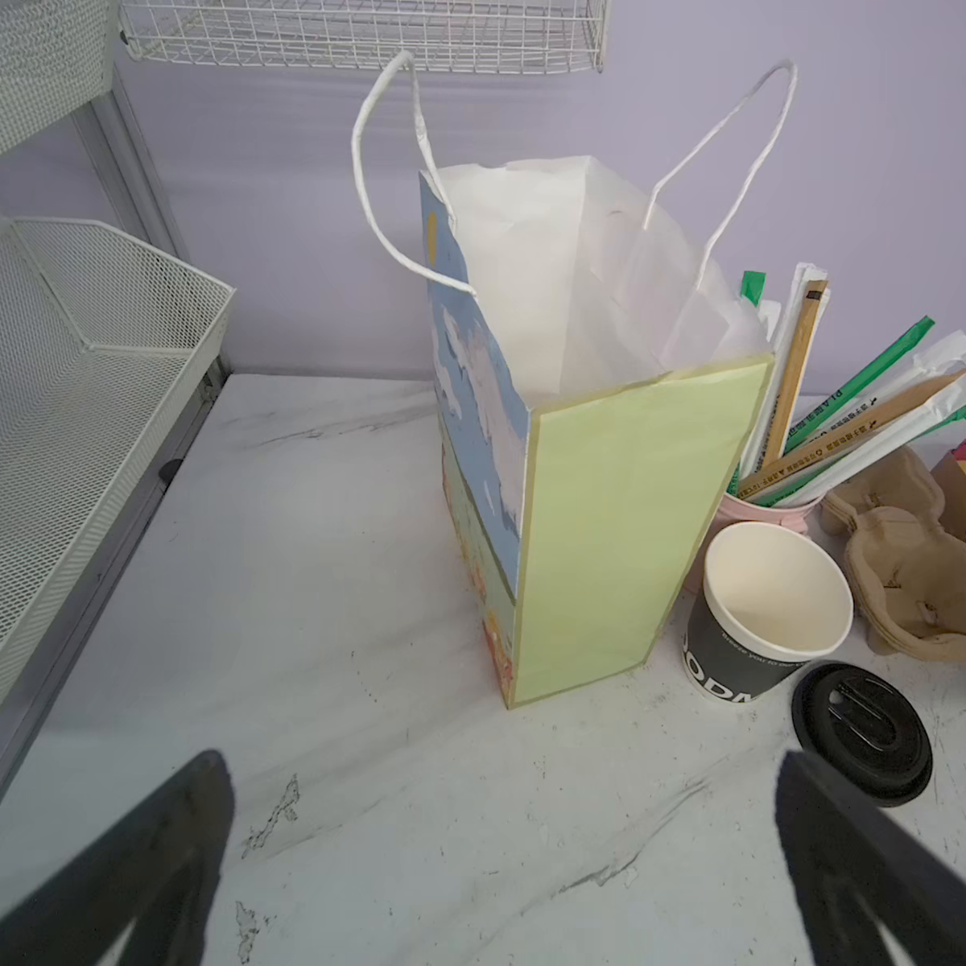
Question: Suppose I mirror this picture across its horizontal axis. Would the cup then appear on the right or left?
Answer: right

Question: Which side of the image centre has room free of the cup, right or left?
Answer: left

